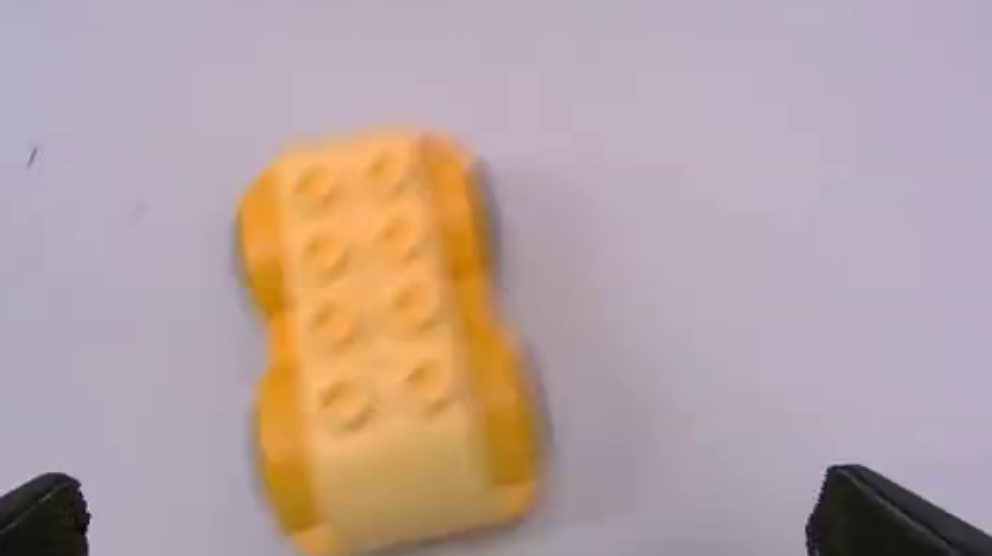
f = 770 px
Question: The studs closer than 4 centimeters to the fingertips?
Answer: no

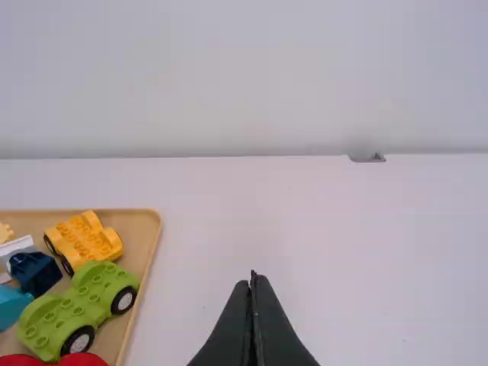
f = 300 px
Question: The tan wooden tray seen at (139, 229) closer than 20 centimeters to the fingertips?
Answer: no

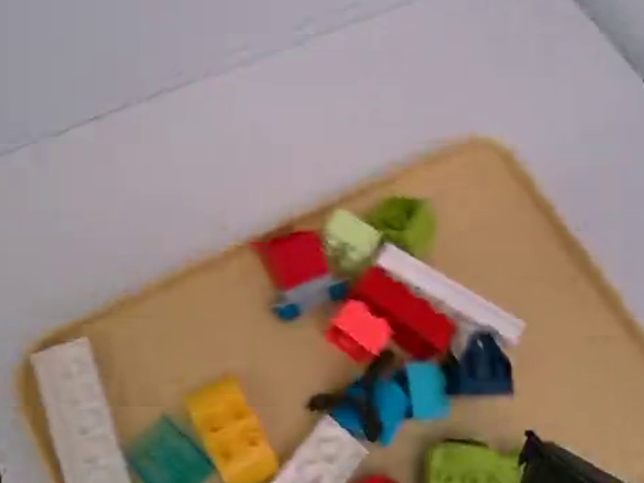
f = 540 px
Question: The oblong yellow studded brick seen at (233, 431) closer than 11 centimeters to the fingertips?
Answer: no

